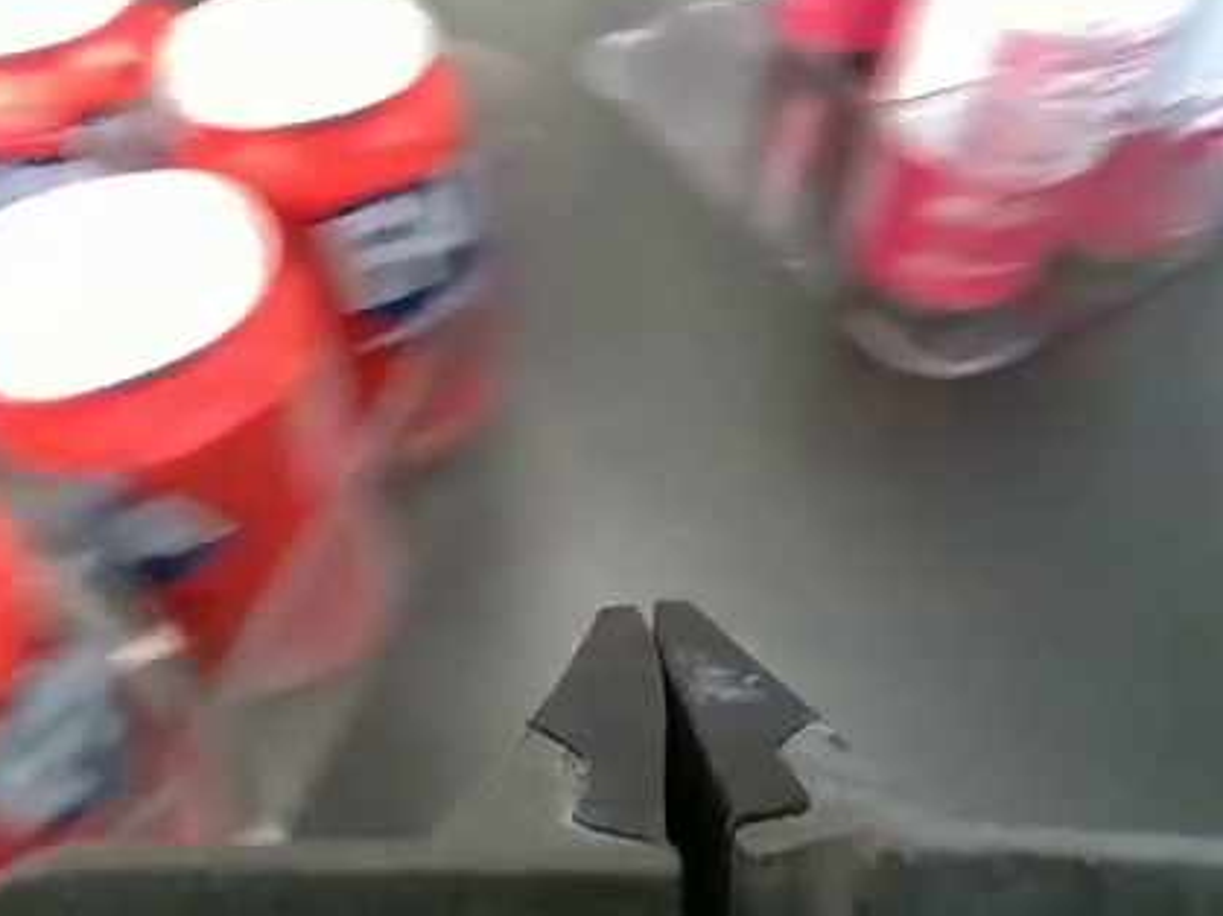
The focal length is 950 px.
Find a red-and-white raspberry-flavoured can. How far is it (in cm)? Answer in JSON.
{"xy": [132, 354], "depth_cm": 15.3}
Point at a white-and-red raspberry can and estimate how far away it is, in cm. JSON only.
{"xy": [1014, 74], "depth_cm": 25.2}
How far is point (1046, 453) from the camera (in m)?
0.291
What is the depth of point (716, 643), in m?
0.092
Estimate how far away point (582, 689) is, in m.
0.081
